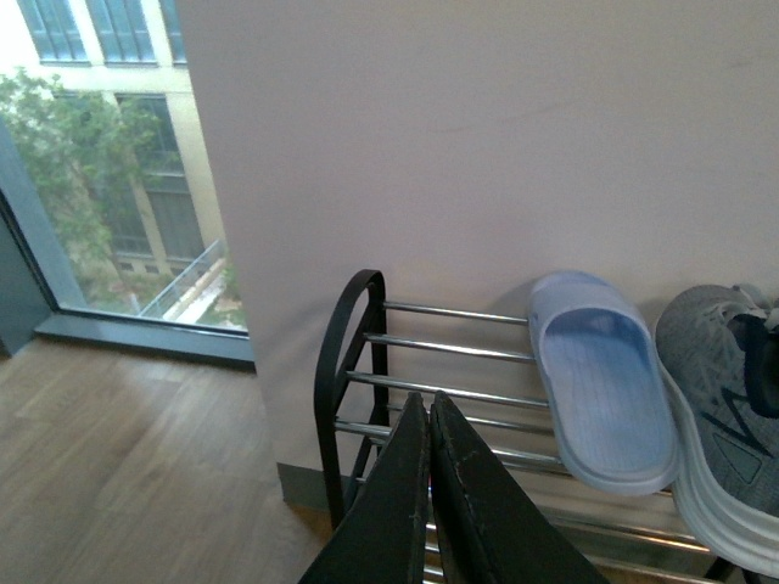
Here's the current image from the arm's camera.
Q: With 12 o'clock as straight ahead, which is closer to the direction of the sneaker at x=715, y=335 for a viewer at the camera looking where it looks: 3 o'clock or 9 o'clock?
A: 3 o'clock
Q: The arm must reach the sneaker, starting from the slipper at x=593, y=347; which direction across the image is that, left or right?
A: right
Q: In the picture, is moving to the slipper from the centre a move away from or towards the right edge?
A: towards
